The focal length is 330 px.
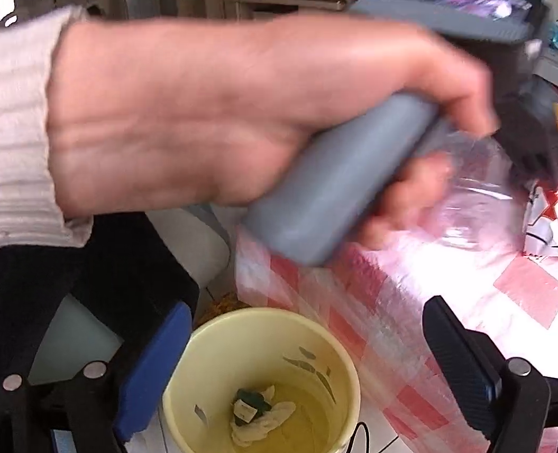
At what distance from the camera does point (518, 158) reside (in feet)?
0.537

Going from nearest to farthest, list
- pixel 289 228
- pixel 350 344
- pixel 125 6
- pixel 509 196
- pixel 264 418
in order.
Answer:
pixel 289 228
pixel 509 196
pixel 350 344
pixel 264 418
pixel 125 6

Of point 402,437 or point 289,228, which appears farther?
point 402,437

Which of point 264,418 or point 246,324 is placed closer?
point 246,324

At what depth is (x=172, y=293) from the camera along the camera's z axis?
391mm

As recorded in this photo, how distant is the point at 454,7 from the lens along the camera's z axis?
94mm

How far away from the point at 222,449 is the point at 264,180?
17.44 inches

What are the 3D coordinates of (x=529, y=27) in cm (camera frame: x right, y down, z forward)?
(9.1, -7.3, 7.6)

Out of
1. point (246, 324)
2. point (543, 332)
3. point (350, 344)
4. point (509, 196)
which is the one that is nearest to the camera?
point (543, 332)

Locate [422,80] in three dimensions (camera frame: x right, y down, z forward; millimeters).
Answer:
(46, -47, 90)

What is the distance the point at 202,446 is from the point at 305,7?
2.085m

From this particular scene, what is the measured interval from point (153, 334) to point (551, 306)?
0.248m

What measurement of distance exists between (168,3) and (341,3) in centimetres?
376.0

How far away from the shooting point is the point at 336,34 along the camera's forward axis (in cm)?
7.8

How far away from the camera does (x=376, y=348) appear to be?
273 millimetres

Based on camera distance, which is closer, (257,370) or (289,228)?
(289,228)

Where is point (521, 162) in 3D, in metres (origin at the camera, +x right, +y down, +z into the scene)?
(0.155, -0.041, 0.163)

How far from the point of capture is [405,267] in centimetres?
21.2

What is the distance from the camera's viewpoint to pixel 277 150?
0.322ft

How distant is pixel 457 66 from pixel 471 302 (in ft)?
0.522

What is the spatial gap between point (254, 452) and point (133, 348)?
48.3 centimetres

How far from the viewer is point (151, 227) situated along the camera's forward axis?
37.7cm

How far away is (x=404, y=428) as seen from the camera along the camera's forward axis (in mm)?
319
